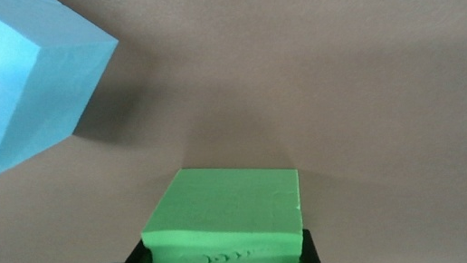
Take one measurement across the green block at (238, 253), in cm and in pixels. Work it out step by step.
Actual size ≈ 5.5 cm
Edge pixels: (153, 253), (300, 253)
Size in the image = 300 - 153 = 147 px
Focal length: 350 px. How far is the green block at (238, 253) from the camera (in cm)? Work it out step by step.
Distance from the camera = focal length · actual size / size in the image = 350 · 5.5 / 147 = 13.1 cm
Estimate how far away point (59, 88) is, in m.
0.140
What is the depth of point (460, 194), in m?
0.178
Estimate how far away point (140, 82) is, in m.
0.174
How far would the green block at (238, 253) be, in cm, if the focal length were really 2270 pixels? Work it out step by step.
Distance from the camera = focal length · actual size / size in the image = 2270 · 5.5 / 147 = 84.9 cm
